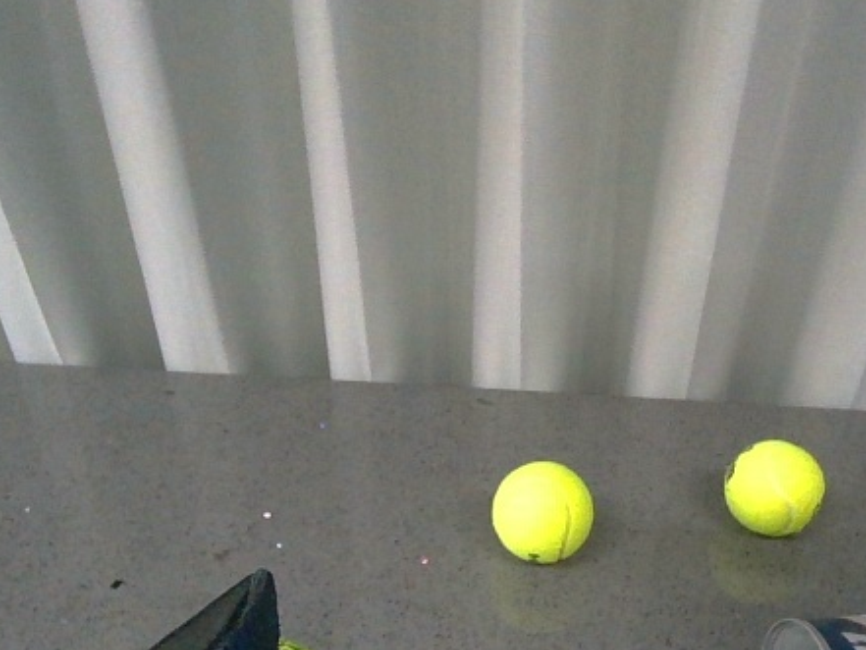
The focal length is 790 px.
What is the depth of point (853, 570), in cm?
54.4
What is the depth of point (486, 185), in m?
0.640
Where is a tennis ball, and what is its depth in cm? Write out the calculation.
Location: (544, 507)
Edges: (542, 462), (542, 562)
Apparent span = 562 − 462 = 100 px
Actual span ≈ 6.6 cm
Depth = focal length × actual span / apparent span = 790 × 6.6 / 100 = 52.1 cm
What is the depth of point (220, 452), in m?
0.627
